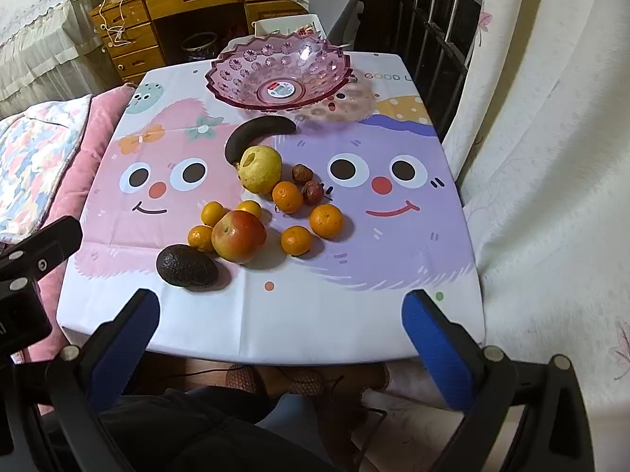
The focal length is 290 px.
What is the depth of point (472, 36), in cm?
44.5
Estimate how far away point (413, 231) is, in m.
0.385
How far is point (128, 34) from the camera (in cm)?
118.6
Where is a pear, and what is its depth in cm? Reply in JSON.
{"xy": [261, 169], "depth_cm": 38.6}
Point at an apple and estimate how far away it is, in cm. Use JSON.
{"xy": [240, 236], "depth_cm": 34.3}
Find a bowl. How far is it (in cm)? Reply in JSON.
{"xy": [280, 80], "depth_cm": 57.3}
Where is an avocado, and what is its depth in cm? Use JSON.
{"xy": [186, 266], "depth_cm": 34.4}
